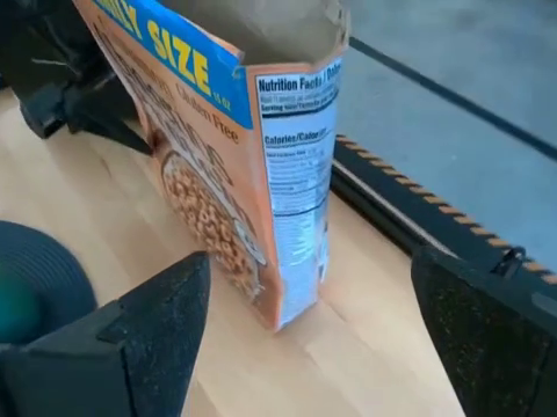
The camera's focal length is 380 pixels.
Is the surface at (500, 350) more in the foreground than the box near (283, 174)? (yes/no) Yes
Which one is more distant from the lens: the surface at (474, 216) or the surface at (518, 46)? surface at (518, 46)
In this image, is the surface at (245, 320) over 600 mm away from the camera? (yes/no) No
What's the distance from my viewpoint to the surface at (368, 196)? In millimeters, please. 430
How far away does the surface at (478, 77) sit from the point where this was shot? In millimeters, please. 1874
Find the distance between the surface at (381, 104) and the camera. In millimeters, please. 1788
